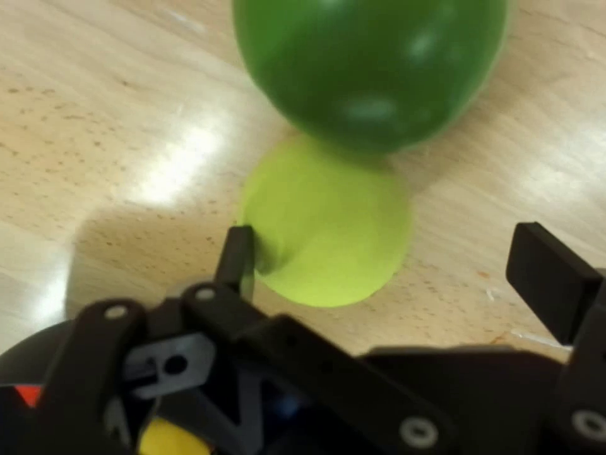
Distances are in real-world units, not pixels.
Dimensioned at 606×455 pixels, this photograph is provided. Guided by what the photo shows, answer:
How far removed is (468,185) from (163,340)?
0.124 metres

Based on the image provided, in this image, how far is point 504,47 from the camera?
0.476 ft

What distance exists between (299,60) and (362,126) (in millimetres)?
25

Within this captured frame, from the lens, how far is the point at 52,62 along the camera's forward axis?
17.8 cm

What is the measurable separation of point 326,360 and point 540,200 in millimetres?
126

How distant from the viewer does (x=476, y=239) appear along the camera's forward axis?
0.606 feet

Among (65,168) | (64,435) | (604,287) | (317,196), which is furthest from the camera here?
(65,168)

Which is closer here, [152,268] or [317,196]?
[317,196]

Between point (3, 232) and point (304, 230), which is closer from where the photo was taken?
point (304, 230)

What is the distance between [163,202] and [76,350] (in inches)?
4.75

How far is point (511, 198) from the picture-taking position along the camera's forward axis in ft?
0.565

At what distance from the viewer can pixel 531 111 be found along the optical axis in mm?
154

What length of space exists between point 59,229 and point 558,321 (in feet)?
0.707

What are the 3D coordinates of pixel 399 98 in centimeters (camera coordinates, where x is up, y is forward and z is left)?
(3.4, 12.3, -2.6)

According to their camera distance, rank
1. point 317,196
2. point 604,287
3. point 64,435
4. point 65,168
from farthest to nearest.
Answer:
point 65,168, point 317,196, point 604,287, point 64,435

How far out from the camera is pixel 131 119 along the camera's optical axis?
0.608 ft

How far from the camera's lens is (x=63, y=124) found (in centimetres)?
19.3

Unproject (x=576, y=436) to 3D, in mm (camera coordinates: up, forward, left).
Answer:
(-30, 65, -39)

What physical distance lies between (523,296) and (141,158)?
155 millimetres

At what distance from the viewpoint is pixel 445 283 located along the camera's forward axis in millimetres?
200

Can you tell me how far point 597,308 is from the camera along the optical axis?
0.316ft

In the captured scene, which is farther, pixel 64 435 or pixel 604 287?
pixel 604 287

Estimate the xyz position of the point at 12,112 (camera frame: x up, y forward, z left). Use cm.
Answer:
(4.8, 19.5, 12.1)
